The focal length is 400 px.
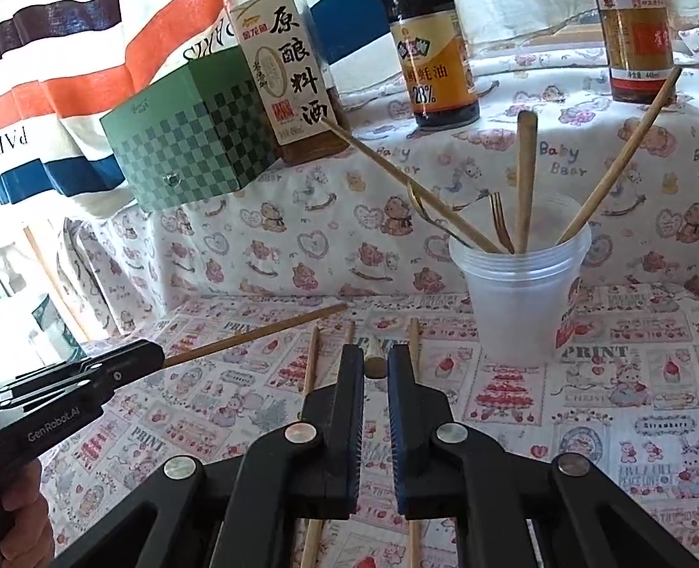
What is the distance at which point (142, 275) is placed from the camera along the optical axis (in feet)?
1.841

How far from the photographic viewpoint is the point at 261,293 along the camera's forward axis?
1.521 feet

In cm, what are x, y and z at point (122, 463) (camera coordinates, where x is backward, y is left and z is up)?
(-29.3, 21.2, -16.9)

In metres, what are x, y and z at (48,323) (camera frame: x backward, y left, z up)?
(-0.408, 0.400, -0.060)

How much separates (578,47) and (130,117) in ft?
1.555

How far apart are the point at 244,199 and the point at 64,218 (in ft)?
1.427

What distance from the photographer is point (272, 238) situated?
413mm

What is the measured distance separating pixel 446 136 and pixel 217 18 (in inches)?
12.69

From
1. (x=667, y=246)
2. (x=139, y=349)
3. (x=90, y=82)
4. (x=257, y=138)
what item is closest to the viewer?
(x=139, y=349)

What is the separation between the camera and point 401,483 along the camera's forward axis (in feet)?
0.233

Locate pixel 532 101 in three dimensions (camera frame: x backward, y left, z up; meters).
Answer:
(-0.302, -0.166, 0.165)

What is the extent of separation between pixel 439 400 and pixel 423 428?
0.054ft

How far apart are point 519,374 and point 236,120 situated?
332 millimetres

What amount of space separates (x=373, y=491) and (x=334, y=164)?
0.259 meters

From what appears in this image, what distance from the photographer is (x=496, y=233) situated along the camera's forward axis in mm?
275

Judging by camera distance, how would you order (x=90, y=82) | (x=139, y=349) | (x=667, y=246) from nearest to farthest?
(x=139, y=349) < (x=667, y=246) < (x=90, y=82)

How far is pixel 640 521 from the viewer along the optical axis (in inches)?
1.69

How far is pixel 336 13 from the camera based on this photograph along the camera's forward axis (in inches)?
12.13

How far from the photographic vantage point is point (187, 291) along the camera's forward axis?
0.523m

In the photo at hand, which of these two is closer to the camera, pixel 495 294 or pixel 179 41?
pixel 495 294

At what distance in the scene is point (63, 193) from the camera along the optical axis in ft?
1.603

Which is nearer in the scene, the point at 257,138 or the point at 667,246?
the point at 667,246

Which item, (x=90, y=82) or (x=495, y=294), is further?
(x=90, y=82)
